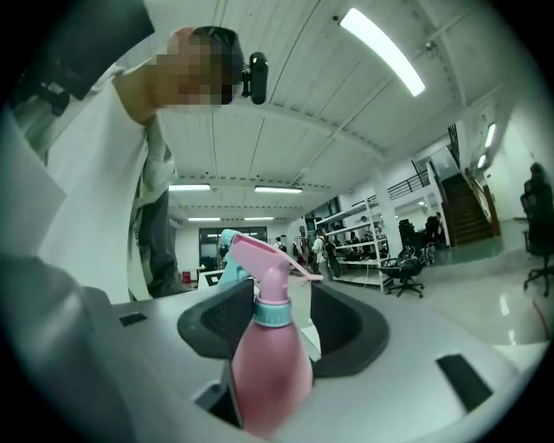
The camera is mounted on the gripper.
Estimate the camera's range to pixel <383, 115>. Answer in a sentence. Pixel <383, 115> sits 4.8 ft from the camera.
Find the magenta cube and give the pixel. I don't see the magenta cube anywhere in the frame.
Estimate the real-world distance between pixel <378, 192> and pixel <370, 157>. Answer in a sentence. In the real scene, pixel <378, 192> and pixel <370, 157> are separated by 2.7 ft, point to point.
